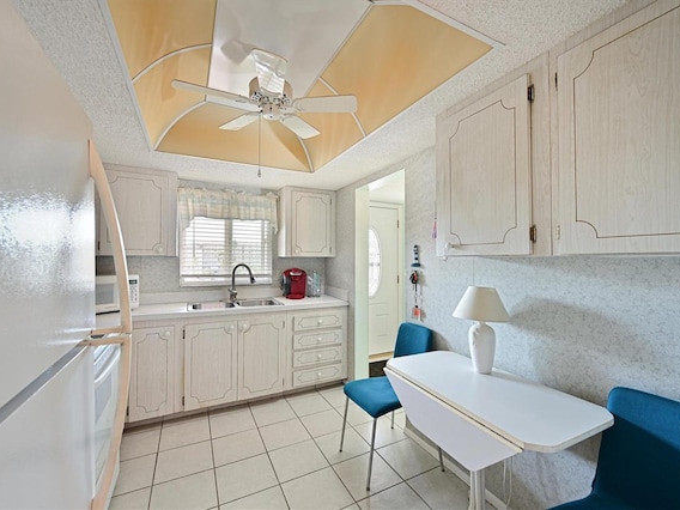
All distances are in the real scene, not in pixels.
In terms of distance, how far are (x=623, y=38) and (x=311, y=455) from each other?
2812 mm

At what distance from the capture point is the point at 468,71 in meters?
1.46

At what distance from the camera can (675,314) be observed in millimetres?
1145

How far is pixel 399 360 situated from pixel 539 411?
804mm

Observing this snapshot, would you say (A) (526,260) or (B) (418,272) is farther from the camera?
(B) (418,272)

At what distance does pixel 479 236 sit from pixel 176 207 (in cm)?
278

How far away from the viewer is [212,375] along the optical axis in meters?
2.89

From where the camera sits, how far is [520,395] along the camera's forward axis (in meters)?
1.43

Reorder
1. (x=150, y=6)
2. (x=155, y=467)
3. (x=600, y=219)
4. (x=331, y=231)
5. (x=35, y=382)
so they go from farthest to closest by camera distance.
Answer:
(x=331, y=231)
(x=155, y=467)
(x=150, y=6)
(x=600, y=219)
(x=35, y=382)

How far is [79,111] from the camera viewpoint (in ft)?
2.43

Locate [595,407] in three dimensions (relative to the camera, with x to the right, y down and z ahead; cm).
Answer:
(109, 65, 129)

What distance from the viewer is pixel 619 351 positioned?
130cm

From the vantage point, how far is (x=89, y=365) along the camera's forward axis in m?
0.85

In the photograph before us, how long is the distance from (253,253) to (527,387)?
298 cm

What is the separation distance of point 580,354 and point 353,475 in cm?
157

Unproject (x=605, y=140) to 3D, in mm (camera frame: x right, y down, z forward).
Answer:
(971, -418, 1104)

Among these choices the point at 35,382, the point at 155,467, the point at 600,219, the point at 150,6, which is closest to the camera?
the point at 35,382

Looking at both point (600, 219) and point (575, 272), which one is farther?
point (575, 272)

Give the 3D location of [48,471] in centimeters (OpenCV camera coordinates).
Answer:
(-50, 38, 56)

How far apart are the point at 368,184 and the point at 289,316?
5.13 ft

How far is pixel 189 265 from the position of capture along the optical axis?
3380mm

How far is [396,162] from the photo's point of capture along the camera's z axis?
2.74m
